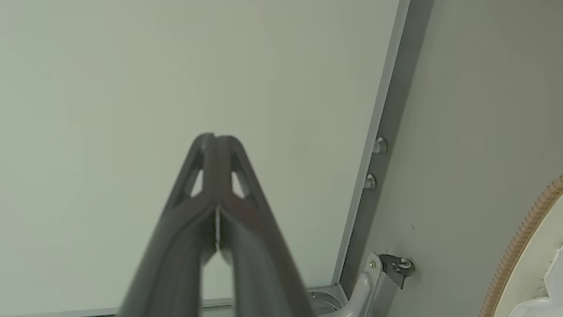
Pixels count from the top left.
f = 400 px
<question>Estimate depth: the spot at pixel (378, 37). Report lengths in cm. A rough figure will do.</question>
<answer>approx. 76 cm</answer>
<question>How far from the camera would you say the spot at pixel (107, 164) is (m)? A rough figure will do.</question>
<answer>approx. 0.74 m</answer>
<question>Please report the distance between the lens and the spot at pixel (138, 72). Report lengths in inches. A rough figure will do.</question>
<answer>approx. 26 in</answer>
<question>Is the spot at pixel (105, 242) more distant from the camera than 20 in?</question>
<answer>yes</answer>
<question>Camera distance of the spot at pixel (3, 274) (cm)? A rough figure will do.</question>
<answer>approx. 81 cm</answer>
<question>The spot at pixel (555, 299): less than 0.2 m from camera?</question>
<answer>no</answer>
